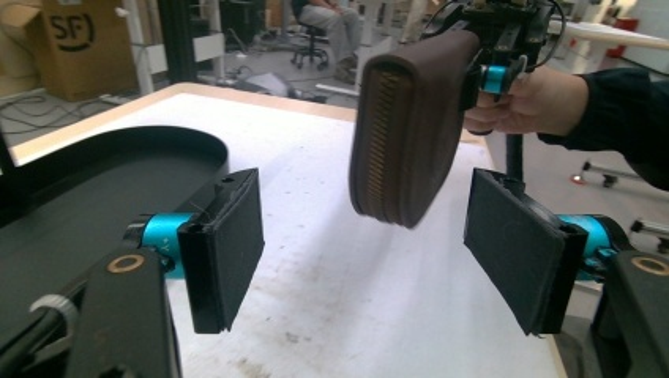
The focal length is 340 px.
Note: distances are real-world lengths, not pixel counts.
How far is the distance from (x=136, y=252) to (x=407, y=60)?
10.9 centimetres

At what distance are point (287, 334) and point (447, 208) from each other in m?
0.212

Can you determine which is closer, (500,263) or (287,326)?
(500,263)

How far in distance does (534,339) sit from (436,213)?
0.141 meters

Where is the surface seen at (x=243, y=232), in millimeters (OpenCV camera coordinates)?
(-24, 12, 91)

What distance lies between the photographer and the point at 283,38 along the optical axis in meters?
3.725

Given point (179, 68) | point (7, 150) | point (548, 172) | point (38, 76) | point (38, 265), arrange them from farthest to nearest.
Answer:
point (38, 76)
point (548, 172)
point (179, 68)
point (7, 150)
point (38, 265)

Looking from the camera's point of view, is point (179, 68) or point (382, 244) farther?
point (179, 68)

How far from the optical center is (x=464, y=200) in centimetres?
37.0

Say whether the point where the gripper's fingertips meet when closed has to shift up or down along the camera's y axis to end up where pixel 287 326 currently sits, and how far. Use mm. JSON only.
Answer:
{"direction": "down", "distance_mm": 81}

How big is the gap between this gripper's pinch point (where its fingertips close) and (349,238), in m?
0.188

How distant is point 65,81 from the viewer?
202.2cm

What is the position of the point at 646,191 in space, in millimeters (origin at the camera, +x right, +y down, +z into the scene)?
(1715, 14, 1872)

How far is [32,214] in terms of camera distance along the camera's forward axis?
0.283 meters

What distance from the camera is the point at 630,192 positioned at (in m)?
1.843

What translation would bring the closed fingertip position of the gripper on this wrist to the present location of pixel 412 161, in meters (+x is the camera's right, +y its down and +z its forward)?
(0.023, -0.019, 0.028)

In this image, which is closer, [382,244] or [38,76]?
[382,244]

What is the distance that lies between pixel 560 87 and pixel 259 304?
1.006 ft

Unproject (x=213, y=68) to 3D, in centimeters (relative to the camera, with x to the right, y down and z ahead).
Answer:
(-92.7, -92.4, 261.5)

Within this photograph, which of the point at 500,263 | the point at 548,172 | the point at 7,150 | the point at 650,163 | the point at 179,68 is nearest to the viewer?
the point at 500,263

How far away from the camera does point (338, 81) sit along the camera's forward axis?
3.036 metres

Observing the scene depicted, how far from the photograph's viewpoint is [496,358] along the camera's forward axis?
214mm

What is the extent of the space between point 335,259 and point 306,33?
3.458 metres

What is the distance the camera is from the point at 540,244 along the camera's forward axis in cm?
7.5

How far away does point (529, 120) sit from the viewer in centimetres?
30.7

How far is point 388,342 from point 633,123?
1.002 ft

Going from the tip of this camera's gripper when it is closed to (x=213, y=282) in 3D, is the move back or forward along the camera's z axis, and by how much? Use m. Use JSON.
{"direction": "back", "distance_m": 0.039}
